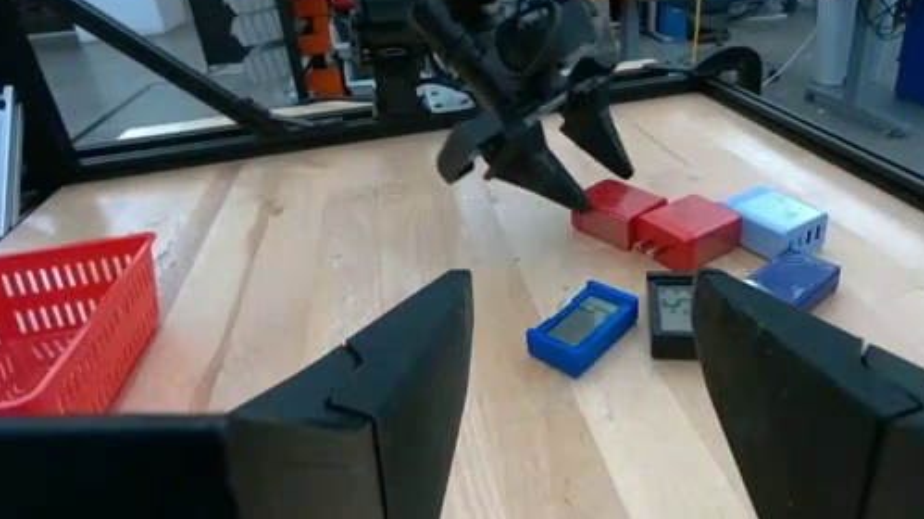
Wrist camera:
the red block at x=621, y=202 L-R distance from jaws - 5.9 cm to the right.
the blue block at x=786, y=225 separation from fingertips - 31.6 cm.
end effector approach offset of the red block at x=621, y=202 - 30.7 cm.
